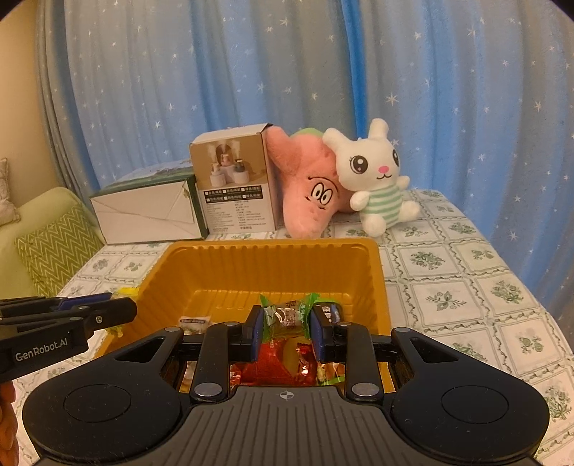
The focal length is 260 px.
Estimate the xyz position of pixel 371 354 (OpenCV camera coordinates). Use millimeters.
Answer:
(26, 32, 74)

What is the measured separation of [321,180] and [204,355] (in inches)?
16.09

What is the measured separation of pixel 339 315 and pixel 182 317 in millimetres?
202

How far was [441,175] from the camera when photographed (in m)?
0.595

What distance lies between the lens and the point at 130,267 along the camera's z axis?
44.7cm

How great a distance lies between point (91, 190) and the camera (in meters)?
1.105

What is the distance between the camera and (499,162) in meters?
0.511

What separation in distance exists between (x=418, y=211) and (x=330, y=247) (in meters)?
0.213

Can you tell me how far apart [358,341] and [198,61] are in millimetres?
874

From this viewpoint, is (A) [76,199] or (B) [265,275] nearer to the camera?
(B) [265,275]

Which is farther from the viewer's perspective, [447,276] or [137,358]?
[447,276]

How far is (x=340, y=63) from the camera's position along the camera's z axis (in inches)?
18.80

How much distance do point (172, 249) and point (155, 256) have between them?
0.530ft

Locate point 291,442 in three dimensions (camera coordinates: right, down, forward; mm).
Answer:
(1, 37, 41)

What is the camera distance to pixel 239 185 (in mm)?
456

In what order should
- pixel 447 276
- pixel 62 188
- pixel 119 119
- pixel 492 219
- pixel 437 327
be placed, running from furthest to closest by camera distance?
pixel 62 188 > pixel 119 119 > pixel 492 219 > pixel 447 276 > pixel 437 327

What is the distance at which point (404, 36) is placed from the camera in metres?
0.399

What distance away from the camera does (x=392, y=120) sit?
1.716 feet

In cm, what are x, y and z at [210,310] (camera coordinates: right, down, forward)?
(-9.9, 8.2, 33.3)

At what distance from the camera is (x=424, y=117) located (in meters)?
0.495

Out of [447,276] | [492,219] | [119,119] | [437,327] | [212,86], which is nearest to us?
[437,327]

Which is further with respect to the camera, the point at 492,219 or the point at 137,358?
the point at 492,219

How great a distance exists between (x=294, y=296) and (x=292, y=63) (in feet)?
1.854
